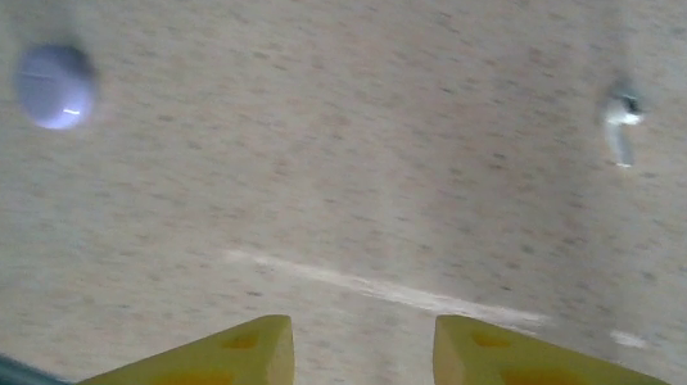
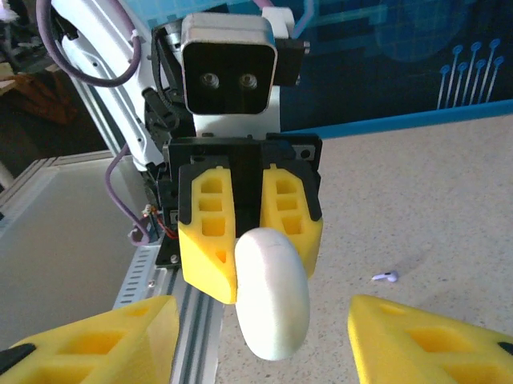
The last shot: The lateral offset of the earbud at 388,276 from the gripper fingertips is 17.1 cm right.
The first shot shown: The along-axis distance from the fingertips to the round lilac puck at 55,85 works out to 20.1 cm.
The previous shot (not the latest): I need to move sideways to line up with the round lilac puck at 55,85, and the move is 17.2 cm left.
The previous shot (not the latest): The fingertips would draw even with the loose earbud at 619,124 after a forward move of 12.4 cm.
